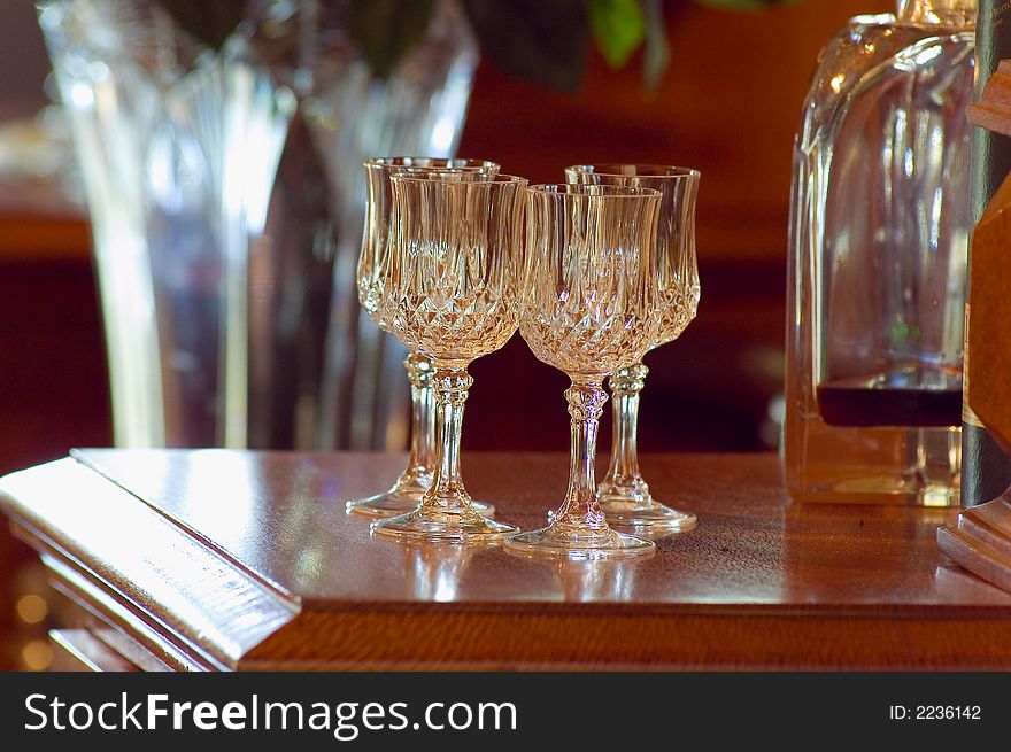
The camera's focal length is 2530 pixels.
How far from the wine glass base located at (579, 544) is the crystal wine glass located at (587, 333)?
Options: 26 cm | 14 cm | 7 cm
7 cm
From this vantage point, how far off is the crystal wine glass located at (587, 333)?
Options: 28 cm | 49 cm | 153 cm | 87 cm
87 cm
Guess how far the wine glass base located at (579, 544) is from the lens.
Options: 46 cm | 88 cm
88 cm
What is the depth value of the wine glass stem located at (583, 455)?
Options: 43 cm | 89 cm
89 cm
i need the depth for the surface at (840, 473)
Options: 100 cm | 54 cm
100 cm
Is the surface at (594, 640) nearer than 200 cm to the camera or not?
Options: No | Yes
Yes
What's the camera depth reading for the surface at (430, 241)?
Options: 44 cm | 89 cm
89 cm
